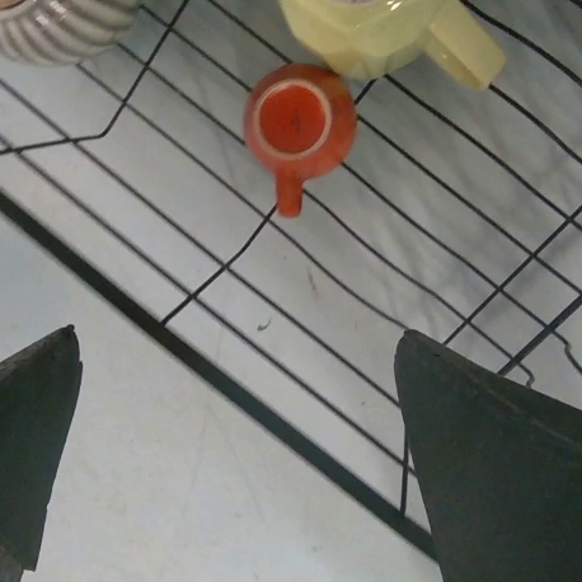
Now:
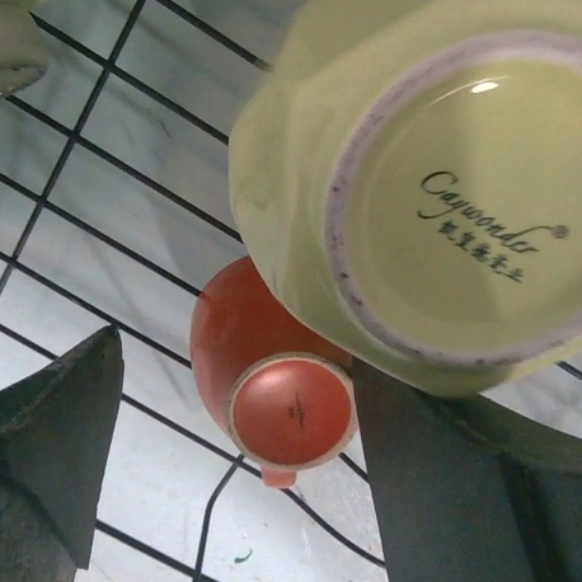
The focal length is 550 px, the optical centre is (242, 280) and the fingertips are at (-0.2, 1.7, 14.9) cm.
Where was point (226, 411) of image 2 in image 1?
[255, 115]
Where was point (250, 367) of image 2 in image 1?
[273, 90]
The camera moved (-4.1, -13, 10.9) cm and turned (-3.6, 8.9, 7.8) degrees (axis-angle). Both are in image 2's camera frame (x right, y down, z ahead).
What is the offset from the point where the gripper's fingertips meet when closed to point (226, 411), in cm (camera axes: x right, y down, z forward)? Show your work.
Match in image 1: (255, 115)
Lens distortion: small
Without the rotation = (255, 115) rotated by (3.6, -8.9, -7.8) degrees = (143, 80)
Shift in y = 80 − 411 = -331 px
Pixels from centre = 80 − 280 = -200 px
Depth = (focal length × move down − pixels from centre × move ahead) ÷ shift = (550 × (-13) − (-200) × 10.9) ÷ (-331) = (-7150 − (-2180)) ÷ (-331) = -4970 ÷ (-331) = 15.0 cm
Right of the camera = (x − centre x) × depth ÷ focal length = (226 − 242) × 15.0 ÷ 550 = -0.4 cm
Down from the camera = (y − centre y) × depth ÷ focal length = (411 − 280) × 15.0 ÷ 550 = 3.6 cm
Offset = (right, down, depth) − fingertips = (-0.4, 3.6, 15.0) − (-0.2, 1.7, 14.9) = (-0.2, 1.9, 0.1) cm
Between the fingers? maybe
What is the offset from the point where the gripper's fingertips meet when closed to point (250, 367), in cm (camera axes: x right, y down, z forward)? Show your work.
Match in image 1: (273, 90)
Lens distortion: small
Without the rotation = (273, 90) rotated by (3.6, -8.9, -7.8) degrees = (158, 52)
Shift in y = 52 − 367 = -315 px
Pixels from centre = 52 − 280 = -228 px
Depth = (focal length × move down − pixels from centre × move ahead) ÷ shift = (550 × (-13) − (-228) × 10.9) ÷ (-315) = (-7150 − (-2485.2)) ÷ (-315) = -4664.8 ÷ (-315) = 14.8 cm
Right of the camera = (x − centre x) × depth ÷ focal length = (250 − 242) × 14.8 ÷ 550 = 0.2 cm
Down from the camera = (y − centre y) × depth ÷ focal length = (367 − 280) × 14.8 ÷ 550 = 2.3 cm
Offset = (right, down, depth) − fingertips = (0.2, 2.3, 14.8) − (-0.2, 1.7, 14.9) = (0.4, 0.6, -0.1) cm
Between the fingers? yes
